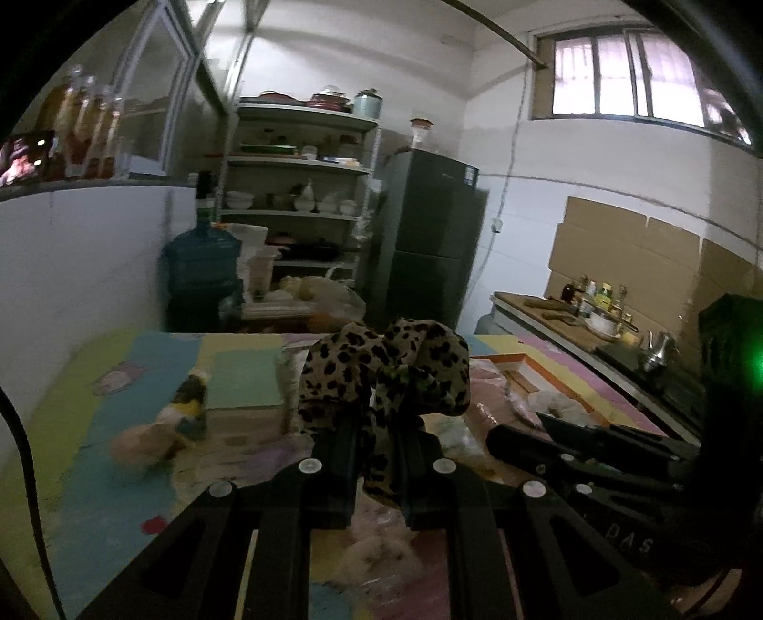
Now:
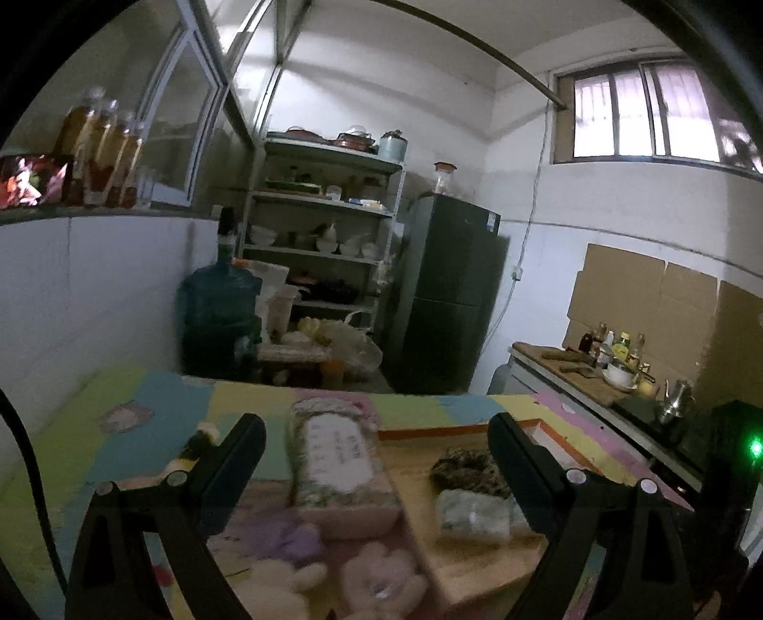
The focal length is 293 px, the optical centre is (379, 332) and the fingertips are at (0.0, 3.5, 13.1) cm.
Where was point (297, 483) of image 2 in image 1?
[290, 410]
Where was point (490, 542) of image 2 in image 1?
[486, 466]
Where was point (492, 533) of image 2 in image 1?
[487, 457]
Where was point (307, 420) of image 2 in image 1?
[296, 354]
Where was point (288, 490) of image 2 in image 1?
[281, 418]
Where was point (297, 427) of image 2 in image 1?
[287, 361]
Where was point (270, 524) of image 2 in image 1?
[266, 453]
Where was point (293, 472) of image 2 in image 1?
[285, 400]
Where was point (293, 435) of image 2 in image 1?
[284, 368]
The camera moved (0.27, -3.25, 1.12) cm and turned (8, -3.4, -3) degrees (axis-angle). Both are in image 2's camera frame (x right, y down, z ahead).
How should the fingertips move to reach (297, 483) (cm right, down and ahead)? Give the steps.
Match in image 1: (290, 410)
Lens distortion: too large to triangulate
Estimated depth ≈ 21.4 cm
Right of the camera ≈ -6.8 cm
Down from the camera ≈ 12.6 cm
From the fingertips = (right, down, depth) − fingertips = (-6.8, 12.6, 21.4) − (0.0, 3.5, 13.1) = (-6.8, 9.1, 8.3) cm
Is that point where the fingertips would close? no
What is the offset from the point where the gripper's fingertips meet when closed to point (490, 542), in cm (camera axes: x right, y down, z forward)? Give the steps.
Match in image 1: (486, 466)
Lens distortion: too large to triangulate
Estimated depth ≈ 21.5 cm
Right of the camera ≈ 10.8 cm
Down from the camera ≈ 20.3 cm
From the fingertips = (right, down, depth) − fingertips = (10.8, 20.3, 21.5) − (0.0, 3.5, 13.1) = (10.8, 16.8, 8.4) cm
Is that point where the fingertips would close? no
